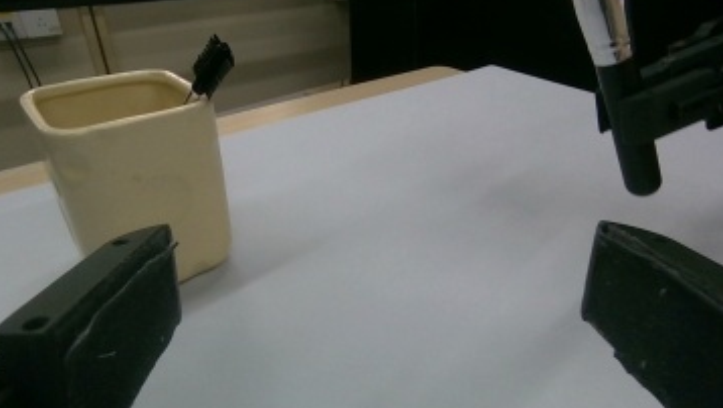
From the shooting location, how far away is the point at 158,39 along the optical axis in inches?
53.82

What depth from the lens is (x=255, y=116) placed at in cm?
54.9

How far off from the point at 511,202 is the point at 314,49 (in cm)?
160.0

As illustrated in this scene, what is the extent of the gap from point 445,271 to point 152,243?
224 mm

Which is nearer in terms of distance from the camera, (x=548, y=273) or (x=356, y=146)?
(x=548, y=273)

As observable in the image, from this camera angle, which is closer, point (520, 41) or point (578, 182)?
point (578, 182)

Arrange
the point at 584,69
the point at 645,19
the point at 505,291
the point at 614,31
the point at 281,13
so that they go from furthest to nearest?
the point at 281,13 → the point at 584,69 → the point at 645,19 → the point at 505,291 → the point at 614,31

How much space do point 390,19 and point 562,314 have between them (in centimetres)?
137.8

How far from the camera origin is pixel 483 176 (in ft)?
1.29

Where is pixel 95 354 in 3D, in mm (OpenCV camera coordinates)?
(-39, 22, 61)

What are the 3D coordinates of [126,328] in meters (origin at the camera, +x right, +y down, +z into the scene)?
(-0.039, 0.021, 0.069)

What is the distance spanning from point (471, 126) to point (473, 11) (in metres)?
0.99

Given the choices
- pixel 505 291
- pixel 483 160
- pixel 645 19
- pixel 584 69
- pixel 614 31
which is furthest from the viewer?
pixel 584 69

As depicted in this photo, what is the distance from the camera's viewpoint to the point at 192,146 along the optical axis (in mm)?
221

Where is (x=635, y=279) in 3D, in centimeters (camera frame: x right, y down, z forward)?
(4.9, 1.4, 8.1)

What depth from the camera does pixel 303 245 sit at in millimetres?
297

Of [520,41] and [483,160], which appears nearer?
[483,160]

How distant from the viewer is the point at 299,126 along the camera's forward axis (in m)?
0.47

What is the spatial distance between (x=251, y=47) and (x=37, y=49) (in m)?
0.68

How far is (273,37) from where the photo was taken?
1.64 metres

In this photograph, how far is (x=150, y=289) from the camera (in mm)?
78

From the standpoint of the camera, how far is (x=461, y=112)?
0.53m

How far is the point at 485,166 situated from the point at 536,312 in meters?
0.18
